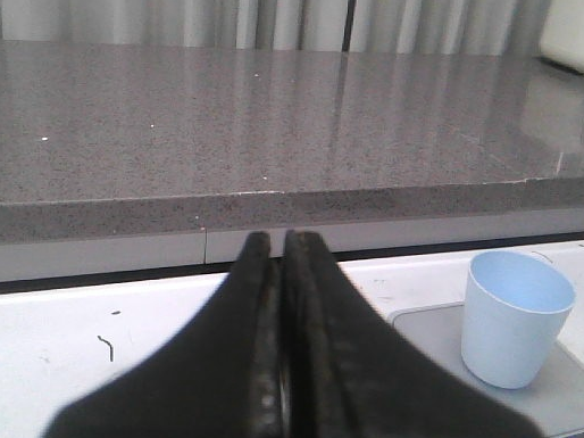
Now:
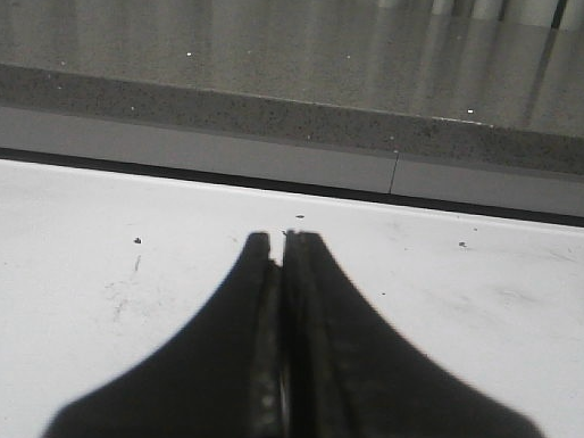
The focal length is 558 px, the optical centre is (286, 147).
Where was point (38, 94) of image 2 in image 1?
out of view
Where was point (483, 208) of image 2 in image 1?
hidden
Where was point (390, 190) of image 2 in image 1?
[204, 260]
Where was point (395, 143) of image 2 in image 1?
[201, 221]
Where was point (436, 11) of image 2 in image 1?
[240, 46]
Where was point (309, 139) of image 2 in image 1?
[116, 232]
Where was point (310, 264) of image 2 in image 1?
on the gripper
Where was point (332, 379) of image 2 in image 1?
on the gripper
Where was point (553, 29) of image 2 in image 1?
[344, 53]
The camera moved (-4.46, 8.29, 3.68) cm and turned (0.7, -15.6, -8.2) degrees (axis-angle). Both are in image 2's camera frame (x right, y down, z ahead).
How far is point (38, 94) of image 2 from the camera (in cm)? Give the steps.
Same point in image 1: out of view, so can't triangulate
Estimated depth ~ 52.0 cm
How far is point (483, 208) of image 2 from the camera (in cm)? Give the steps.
Same point in image 1: hidden, so can't triangulate
Estimated depth ~ 55.5 cm
